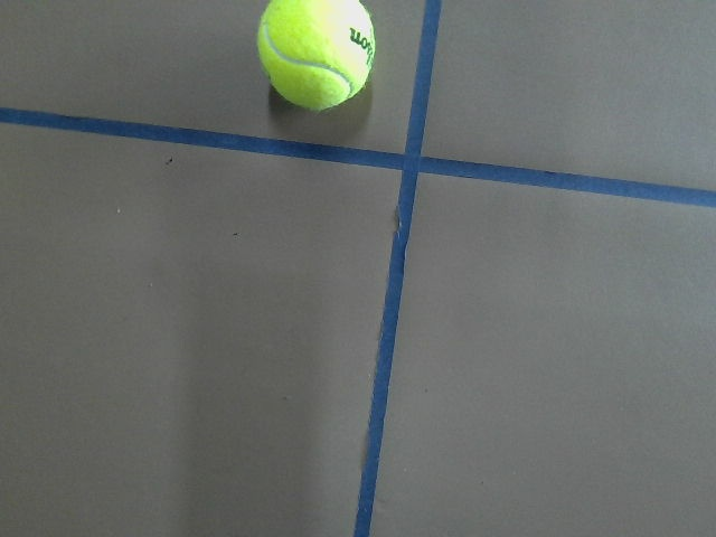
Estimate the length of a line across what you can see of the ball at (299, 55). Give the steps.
Physical size ≈ 6.4 cm
Endpoints: (258, 55), (374, 55)
Size in pixels = 374 − 258 = 116 px
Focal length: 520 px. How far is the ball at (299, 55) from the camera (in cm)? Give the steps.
Depth = focal length × physical size ÷ size in pixels = 520 × 6.4 ÷ 116 = 28.7 cm
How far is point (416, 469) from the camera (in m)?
0.346
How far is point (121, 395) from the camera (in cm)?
35.4
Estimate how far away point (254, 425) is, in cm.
35.0
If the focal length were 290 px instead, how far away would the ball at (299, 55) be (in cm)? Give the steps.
Depth = focal length × physical size ÷ size in pixels = 290 × 6.4 ÷ 116 = 16.0 cm
